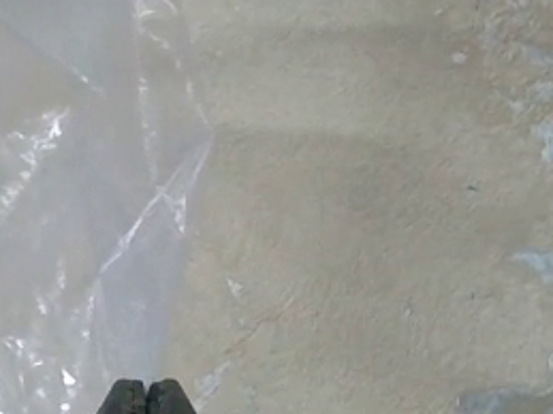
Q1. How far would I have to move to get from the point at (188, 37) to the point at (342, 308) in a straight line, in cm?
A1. 8.3 cm

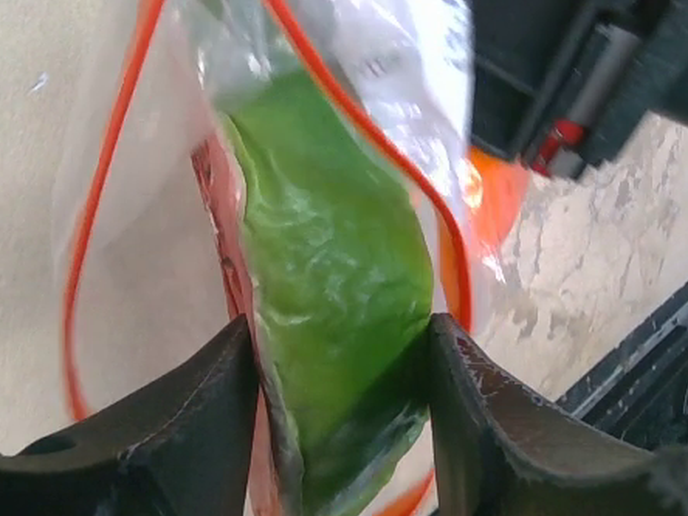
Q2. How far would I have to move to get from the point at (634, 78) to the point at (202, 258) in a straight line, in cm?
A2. 15.3 cm

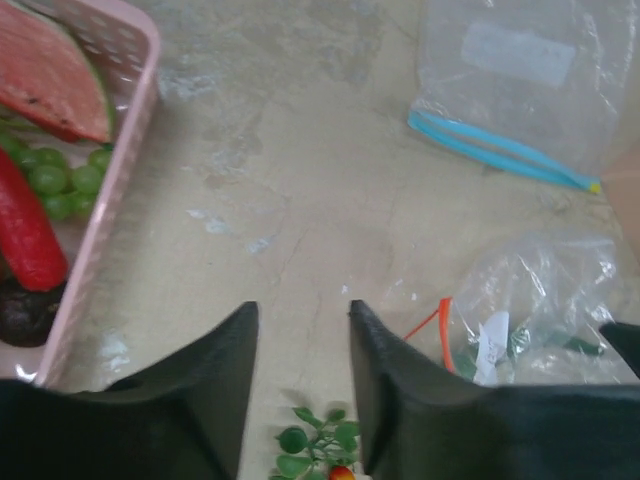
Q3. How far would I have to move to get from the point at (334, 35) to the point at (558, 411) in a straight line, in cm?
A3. 36.2 cm

